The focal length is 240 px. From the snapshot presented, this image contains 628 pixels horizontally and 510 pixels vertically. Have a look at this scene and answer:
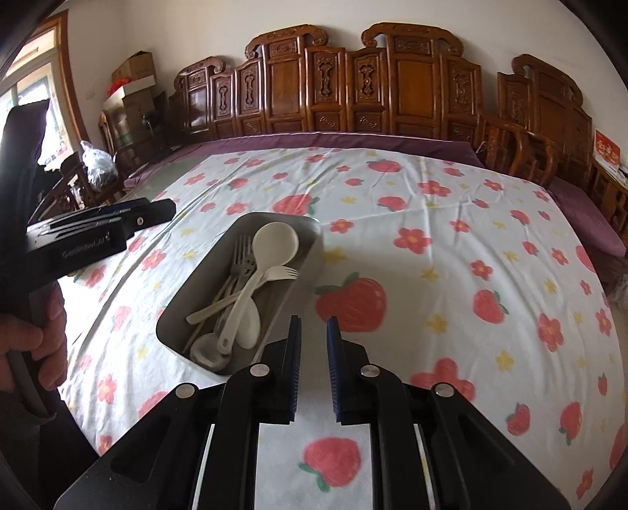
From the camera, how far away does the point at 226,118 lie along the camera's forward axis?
51.10 inches

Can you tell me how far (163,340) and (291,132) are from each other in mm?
1315

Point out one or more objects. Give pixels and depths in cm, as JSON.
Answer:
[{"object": "strawberry-and-flower tablecloth", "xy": [451, 275], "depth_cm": 27.0}, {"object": "cream ladle-like spoon", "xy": [275, 239], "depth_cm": 29.5}, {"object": "cream fork", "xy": [281, 273], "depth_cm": 27.5}]

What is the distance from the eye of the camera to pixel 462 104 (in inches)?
31.81

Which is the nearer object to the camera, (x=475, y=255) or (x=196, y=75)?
(x=475, y=255)

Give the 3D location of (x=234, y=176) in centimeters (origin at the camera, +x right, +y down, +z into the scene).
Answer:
(-19.6, -22.1, 55.8)

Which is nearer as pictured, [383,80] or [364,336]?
[364,336]

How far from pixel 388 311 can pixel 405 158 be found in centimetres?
45.0

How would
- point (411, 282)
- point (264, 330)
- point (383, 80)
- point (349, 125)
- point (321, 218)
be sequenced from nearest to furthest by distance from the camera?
point (264, 330) < point (411, 282) < point (321, 218) < point (383, 80) < point (349, 125)

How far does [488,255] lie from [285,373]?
33.7 centimetres

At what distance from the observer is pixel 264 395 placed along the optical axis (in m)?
0.07

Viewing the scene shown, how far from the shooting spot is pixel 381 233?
0.34 meters

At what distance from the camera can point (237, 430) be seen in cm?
5.1

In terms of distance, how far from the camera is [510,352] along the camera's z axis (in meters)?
0.18

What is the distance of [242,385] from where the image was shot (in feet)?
0.23

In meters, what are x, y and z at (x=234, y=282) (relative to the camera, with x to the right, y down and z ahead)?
(-0.096, 0.022, 0.288)

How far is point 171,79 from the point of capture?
122.7 centimetres

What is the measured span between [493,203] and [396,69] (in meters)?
0.96
